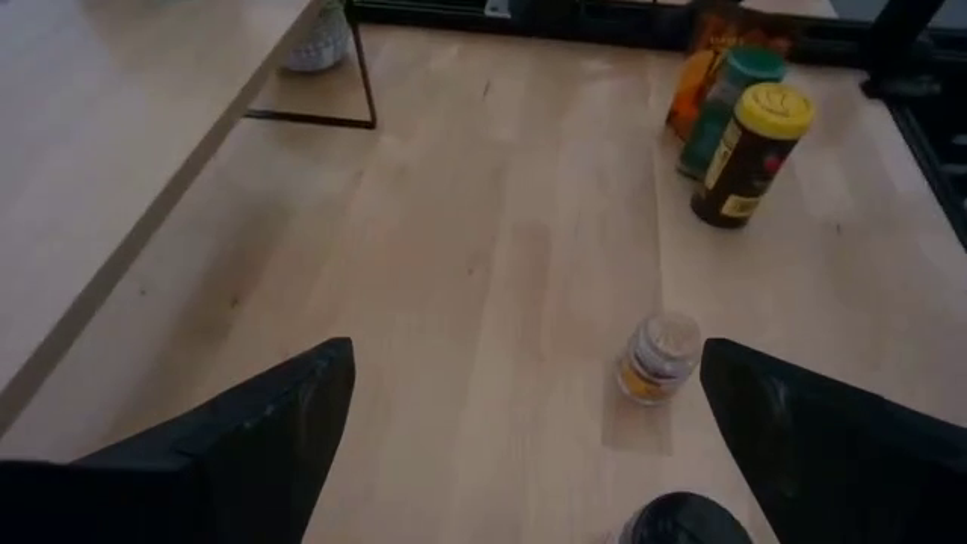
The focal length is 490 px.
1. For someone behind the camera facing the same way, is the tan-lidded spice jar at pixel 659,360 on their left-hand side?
No.
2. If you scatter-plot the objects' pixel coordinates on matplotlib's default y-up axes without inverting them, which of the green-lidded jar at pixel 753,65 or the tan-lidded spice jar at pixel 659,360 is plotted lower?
The green-lidded jar.
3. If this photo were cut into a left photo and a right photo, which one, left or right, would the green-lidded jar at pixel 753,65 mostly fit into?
Right.
